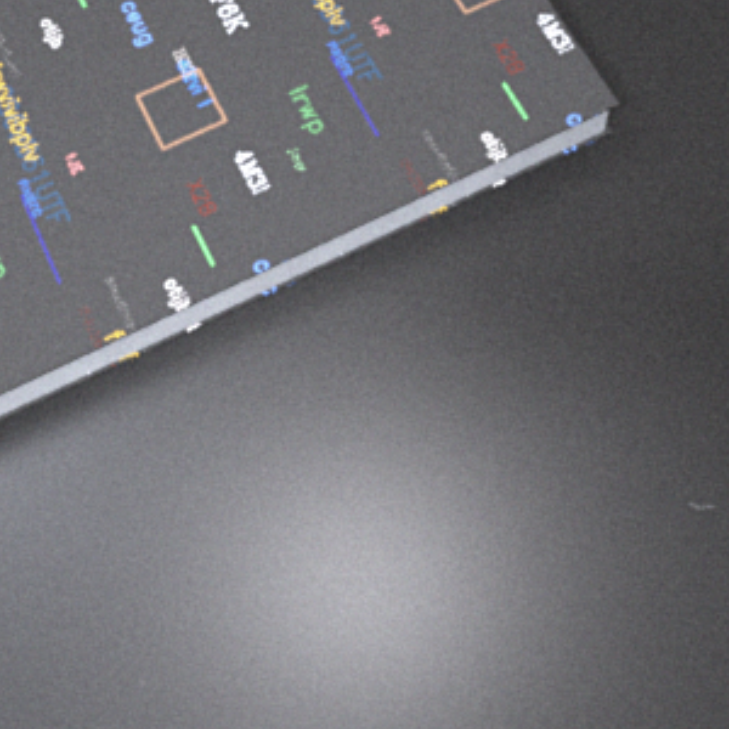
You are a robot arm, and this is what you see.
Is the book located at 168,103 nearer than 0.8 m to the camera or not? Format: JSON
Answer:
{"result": true}
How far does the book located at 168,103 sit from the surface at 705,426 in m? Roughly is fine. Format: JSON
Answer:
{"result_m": 0.19}
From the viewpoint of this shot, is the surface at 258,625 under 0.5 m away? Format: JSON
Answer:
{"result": true}
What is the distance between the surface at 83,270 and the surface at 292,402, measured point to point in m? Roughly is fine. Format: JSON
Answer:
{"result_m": 0.07}
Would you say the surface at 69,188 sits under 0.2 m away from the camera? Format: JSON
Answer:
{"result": false}
